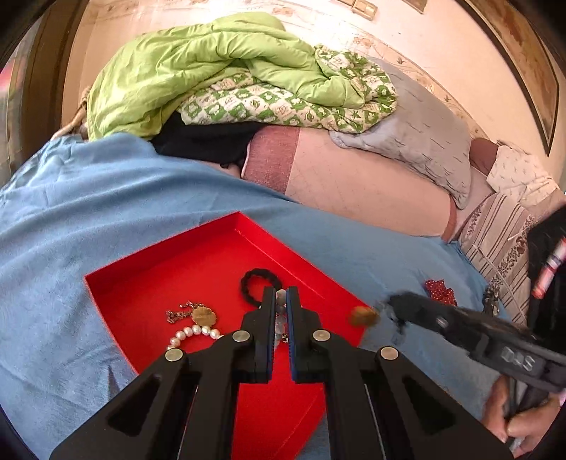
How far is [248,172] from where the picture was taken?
521 millimetres

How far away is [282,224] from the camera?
1.329ft

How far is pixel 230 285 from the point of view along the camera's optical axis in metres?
0.251

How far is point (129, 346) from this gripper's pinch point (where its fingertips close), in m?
0.154

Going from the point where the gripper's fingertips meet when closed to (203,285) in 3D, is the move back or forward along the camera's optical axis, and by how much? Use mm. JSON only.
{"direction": "forward", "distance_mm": 105}

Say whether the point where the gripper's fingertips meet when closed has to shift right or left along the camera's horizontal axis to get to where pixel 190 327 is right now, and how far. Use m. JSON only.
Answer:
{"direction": "left", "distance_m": 0.090}

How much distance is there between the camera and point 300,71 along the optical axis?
41.7cm

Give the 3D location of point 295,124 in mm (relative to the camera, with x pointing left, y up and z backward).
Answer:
(-33, 266, -466)

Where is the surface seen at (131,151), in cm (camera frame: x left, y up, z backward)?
(31.9, 18.1, -35.5)

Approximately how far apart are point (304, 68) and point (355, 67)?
0.451ft

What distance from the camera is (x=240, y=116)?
1.417 feet

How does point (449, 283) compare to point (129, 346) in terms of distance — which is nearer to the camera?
point (129, 346)

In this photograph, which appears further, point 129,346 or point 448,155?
point 448,155

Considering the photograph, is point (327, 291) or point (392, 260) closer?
point (327, 291)

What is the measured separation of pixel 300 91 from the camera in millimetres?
428

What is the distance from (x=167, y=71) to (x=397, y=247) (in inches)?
27.43

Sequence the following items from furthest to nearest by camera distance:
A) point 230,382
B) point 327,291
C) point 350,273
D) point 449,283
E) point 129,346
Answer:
point 449,283 → point 350,273 → point 327,291 → point 129,346 → point 230,382

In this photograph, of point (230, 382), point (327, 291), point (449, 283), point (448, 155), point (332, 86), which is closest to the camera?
point (230, 382)

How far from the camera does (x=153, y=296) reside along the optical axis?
7.74 inches

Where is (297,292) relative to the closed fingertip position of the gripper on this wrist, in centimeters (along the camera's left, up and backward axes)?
(-0.9, 0.5, 1.7)

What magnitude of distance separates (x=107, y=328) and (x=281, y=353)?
168 millimetres

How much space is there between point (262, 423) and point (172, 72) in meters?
0.600

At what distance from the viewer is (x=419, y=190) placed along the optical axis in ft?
1.915

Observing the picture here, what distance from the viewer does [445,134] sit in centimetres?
55.1

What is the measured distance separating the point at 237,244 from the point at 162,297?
0.138 meters

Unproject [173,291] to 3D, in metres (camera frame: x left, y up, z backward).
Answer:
(0.118, -0.060, -0.212)

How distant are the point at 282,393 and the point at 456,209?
3.031 feet
